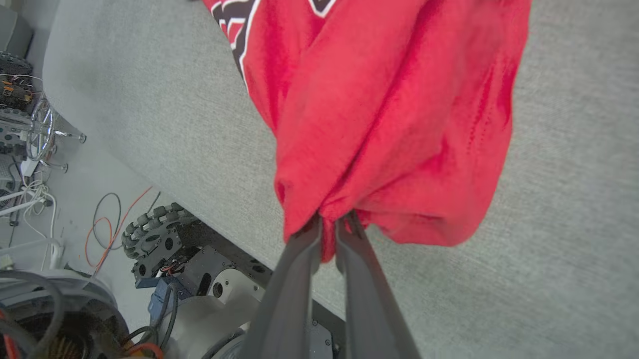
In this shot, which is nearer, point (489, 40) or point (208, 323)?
point (489, 40)

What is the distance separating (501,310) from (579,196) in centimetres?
6.0

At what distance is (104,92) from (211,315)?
1.040 feet

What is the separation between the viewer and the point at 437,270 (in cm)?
12.2

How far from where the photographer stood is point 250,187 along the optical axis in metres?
0.176

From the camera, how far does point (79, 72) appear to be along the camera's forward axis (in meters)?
0.312

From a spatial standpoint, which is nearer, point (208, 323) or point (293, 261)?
point (293, 261)

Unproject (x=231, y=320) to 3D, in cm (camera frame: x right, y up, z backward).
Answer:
(-12.2, -19.7, -33.6)

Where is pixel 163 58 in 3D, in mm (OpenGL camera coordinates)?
(-140, 109, -216)

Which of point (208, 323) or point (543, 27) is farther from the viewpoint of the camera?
point (208, 323)

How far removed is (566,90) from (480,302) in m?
0.101

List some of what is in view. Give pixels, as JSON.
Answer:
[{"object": "garment", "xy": [399, 125]}]

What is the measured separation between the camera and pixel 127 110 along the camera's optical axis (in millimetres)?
252

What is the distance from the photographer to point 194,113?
199 mm

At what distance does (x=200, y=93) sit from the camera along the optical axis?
7.63 inches

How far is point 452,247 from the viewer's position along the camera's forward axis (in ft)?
0.388

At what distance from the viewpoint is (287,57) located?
121mm

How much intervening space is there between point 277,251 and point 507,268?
13.1 centimetres
